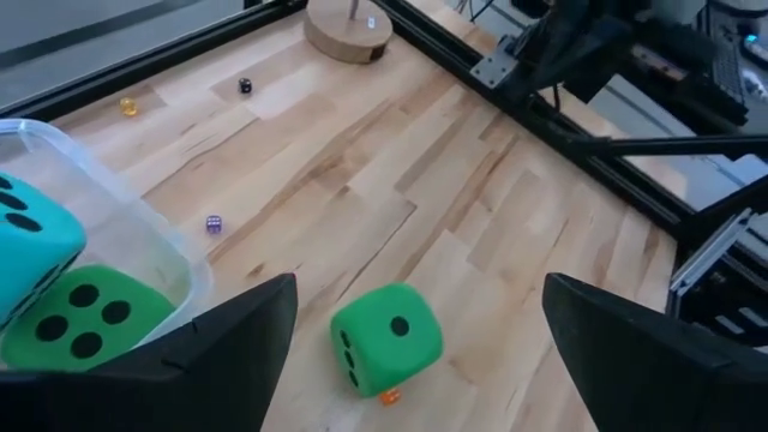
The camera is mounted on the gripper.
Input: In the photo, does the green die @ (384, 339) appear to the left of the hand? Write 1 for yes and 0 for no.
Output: 1
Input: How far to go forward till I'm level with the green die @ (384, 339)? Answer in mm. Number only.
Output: 173
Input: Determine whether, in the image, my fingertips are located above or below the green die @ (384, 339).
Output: above
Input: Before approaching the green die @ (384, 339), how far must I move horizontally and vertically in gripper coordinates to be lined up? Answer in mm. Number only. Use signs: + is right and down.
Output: -13, 148
